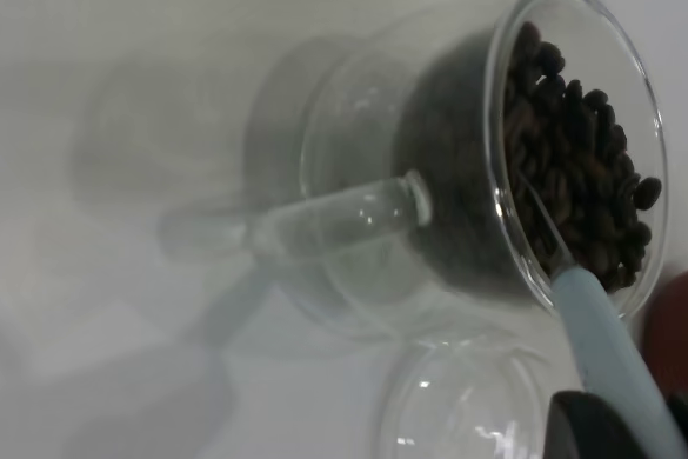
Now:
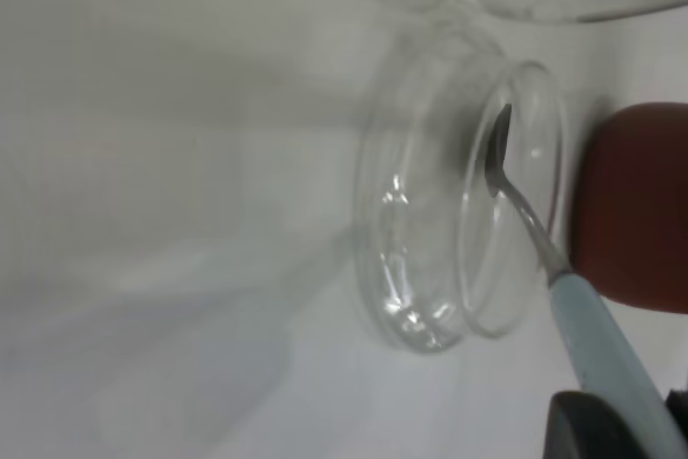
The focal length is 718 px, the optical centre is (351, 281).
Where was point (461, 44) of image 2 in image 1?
[465, 320]
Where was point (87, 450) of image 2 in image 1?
out of view
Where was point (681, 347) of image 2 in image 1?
out of view
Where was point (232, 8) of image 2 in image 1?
[264, 403]
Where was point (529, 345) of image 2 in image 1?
out of view
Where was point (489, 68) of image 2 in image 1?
[502, 320]
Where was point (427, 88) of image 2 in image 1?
[440, 367]
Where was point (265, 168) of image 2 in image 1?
out of view
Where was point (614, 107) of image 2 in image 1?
[675, 268]
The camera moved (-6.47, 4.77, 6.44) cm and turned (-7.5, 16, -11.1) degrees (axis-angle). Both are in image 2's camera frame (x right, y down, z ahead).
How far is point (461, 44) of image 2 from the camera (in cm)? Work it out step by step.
Same point in image 1: (465, 320)
Lens distortion: small
Corrected for the turn = (465, 320) rotated by (7.5, -16, 11.1) degrees = (264, 228)
Shift in x = 264 - 461 = -197 px
Pixels from centre = 264 - 351 = -87 px
Depth = (focal length * move right - pixels from centre * move ahead) / shift = (718 * (-6.47) - (-87) * 6.44) / (-197) = (-4645.46 - (-560.28)) / (-197) = -4085.18 / (-197) = 20.7 cm
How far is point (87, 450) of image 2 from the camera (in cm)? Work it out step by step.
Same point in image 1: out of view, so can't triangulate
Depth by eye ≈ 12.4 cm
